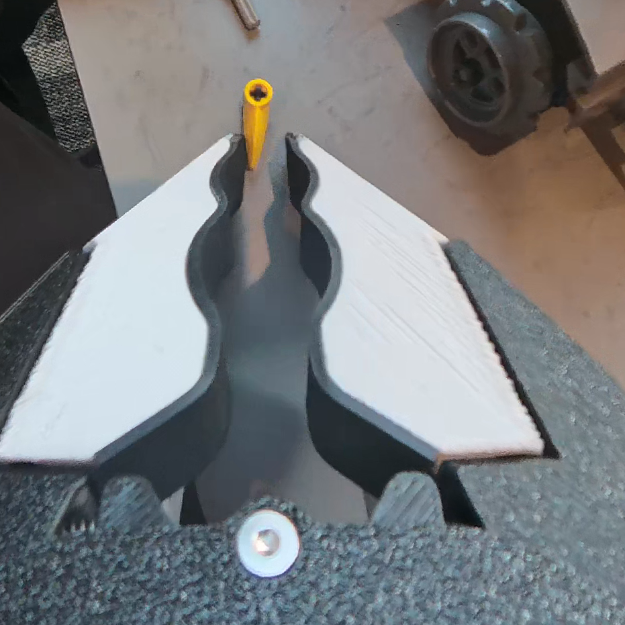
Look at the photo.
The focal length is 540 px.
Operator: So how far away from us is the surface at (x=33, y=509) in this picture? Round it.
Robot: 6 cm
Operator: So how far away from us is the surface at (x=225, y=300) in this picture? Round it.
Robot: 15 cm
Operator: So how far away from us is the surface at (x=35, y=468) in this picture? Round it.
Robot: 7 cm
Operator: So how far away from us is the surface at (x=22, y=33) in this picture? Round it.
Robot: 34 cm
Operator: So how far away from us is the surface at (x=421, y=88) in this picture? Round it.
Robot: 16 cm
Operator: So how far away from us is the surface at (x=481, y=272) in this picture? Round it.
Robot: 9 cm
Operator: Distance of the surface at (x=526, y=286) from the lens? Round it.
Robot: 16 cm
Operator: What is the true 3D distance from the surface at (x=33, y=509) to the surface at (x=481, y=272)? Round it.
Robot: 7 cm
